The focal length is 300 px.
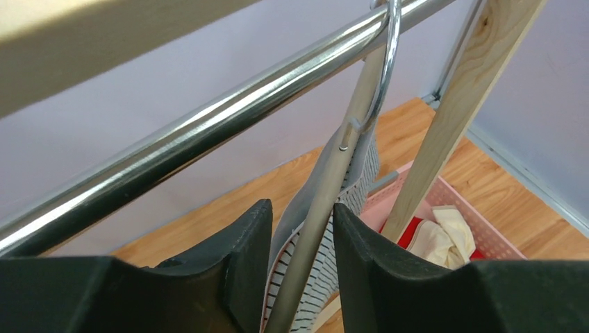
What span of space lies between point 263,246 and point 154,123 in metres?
0.402

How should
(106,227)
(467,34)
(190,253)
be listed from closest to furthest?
(190,253)
(106,227)
(467,34)

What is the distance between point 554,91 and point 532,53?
93mm

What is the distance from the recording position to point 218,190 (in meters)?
0.669

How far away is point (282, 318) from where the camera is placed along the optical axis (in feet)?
0.407

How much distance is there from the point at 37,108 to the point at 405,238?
1.971 ft

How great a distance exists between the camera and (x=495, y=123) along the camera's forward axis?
778 millimetres

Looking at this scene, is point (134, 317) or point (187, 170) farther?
point (187, 170)

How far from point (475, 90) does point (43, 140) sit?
0.492 metres

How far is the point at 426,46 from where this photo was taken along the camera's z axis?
2.273 feet

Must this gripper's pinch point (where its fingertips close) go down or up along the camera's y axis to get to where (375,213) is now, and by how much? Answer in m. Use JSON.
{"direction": "down", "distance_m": 0.077}

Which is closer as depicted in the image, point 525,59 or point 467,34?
point 525,59

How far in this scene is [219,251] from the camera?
0.279 ft

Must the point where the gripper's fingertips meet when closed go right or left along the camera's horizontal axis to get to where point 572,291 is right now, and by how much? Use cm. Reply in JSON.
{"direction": "right", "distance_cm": 3.0}

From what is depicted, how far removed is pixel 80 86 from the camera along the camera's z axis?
1.207 feet

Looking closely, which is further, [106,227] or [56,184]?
[106,227]

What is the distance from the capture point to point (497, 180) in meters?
0.690

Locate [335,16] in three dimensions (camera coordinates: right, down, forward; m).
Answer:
(0.058, -0.254, 0.493)

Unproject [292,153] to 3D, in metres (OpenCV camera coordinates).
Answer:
(-0.017, -0.038, 0.722)

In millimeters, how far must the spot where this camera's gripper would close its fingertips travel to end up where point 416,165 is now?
158

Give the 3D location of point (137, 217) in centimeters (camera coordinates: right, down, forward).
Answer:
(-32.3, 9.5, 59.1)

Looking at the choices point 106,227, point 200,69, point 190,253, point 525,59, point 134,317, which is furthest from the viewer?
point 525,59

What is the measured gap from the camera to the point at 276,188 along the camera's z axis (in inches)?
27.37

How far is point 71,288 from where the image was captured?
0.107ft

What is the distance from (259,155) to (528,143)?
653 millimetres

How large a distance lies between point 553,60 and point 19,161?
936 millimetres

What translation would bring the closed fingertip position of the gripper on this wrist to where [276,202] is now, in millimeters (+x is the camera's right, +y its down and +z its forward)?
(-52, 56, 525)
